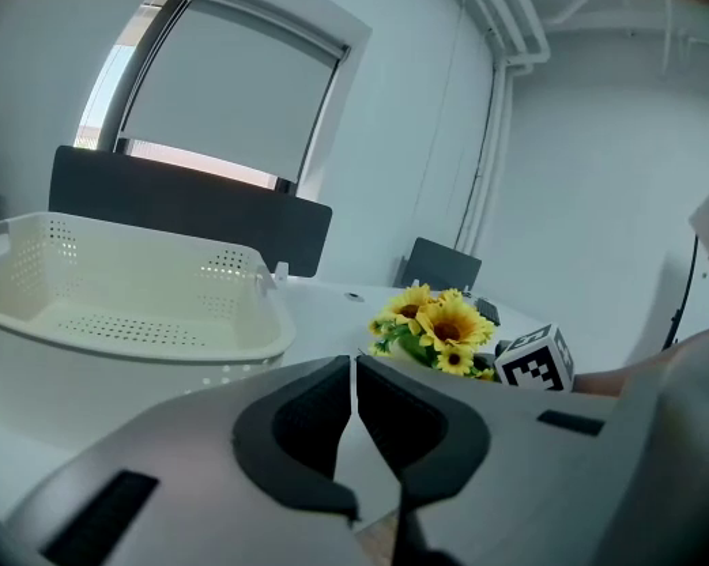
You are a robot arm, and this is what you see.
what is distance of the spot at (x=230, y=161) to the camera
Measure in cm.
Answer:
The distance between the lens and the spot at (x=230, y=161) is 59 cm.
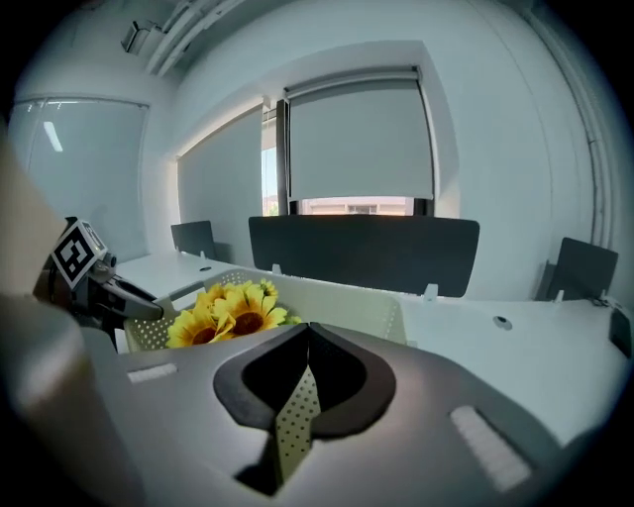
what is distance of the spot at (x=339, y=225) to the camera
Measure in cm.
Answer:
The distance between the lens and the spot at (x=339, y=225) is 44 cm.
